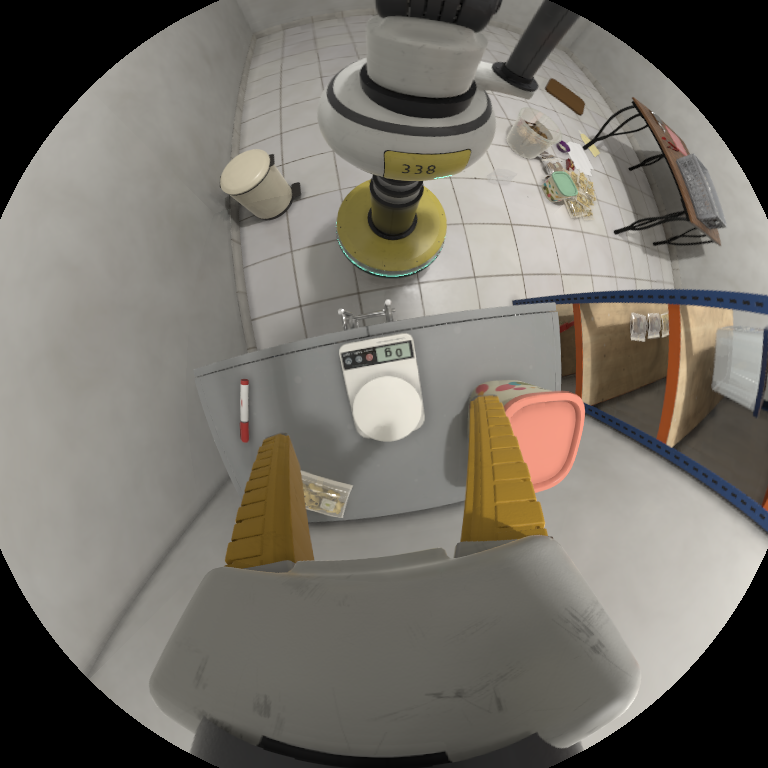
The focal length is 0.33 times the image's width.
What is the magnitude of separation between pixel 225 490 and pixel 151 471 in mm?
311

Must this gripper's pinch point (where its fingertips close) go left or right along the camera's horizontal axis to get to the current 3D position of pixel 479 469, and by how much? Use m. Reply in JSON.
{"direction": "right", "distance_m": 0.037}

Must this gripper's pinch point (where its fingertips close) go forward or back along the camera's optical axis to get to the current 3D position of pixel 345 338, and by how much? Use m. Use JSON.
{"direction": "forward", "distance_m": 0.274}

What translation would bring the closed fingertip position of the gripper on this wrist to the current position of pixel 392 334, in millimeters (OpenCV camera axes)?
(17, -121, 272)

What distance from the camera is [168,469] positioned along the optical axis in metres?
0.512

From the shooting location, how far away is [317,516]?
1.744 ft

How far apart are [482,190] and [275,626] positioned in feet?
5.266

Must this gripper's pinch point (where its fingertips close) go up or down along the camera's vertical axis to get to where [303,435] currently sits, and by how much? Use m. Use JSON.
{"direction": "down", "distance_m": 0.069}

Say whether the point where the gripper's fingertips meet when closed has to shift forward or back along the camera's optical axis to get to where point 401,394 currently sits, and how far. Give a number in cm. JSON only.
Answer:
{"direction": "forward", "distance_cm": 26.4}

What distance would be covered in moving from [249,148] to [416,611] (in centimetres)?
193.8

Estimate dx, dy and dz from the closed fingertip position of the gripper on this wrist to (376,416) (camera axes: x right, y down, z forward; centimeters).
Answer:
(-1.1, 2.3, 27.2)

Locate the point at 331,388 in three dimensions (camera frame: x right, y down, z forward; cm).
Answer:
(-9.7, 0.8, 45.8)

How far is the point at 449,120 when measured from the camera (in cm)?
21.4

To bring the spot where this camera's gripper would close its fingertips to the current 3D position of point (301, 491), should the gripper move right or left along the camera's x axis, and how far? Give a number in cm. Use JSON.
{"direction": "left", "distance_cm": 4.4}

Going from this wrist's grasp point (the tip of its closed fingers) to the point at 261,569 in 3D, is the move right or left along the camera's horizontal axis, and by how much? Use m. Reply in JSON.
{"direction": "left", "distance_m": 0.031}

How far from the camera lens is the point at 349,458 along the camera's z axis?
49.3 centimetres

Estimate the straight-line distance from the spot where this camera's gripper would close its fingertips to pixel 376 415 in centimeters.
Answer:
27.3

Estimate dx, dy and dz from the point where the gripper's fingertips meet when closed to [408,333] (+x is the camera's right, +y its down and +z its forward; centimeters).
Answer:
(4.5, -12.3, 27.2)

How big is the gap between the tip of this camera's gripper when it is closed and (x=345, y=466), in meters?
0.368

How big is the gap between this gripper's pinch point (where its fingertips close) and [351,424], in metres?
0.319
